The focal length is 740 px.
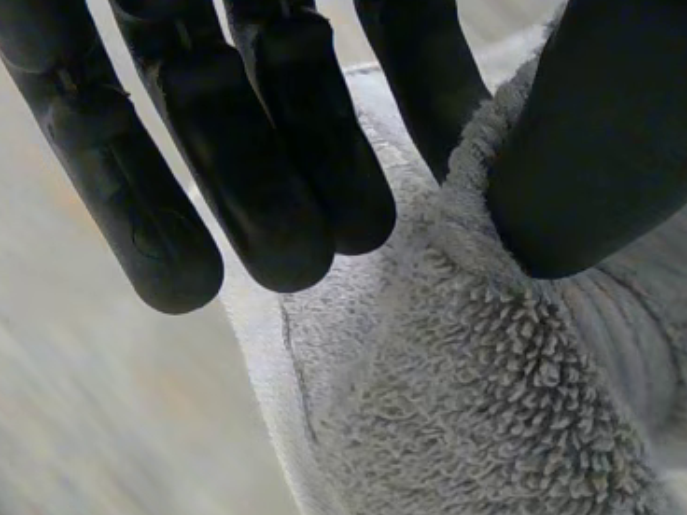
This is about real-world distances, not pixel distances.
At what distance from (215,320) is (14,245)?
0.614ft

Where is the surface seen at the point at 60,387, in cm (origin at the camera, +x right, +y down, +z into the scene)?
(-23.1, 10.7, 60.0)

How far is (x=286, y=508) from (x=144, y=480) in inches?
4.59

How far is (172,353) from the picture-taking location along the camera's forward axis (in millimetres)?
593

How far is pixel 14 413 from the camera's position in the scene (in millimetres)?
602

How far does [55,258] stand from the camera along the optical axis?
0.619 metres

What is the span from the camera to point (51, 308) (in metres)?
0.612

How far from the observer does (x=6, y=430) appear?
600mm

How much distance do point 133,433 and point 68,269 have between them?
0.147 meters

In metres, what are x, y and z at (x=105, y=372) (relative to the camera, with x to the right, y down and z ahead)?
(-0.193, 0.094, 0.598)

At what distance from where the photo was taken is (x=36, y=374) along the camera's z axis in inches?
23.82

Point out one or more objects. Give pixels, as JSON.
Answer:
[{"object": "grey terry towel", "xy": [518, 461]}]

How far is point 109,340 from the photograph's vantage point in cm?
60.1

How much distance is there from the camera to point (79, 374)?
0.600 metres
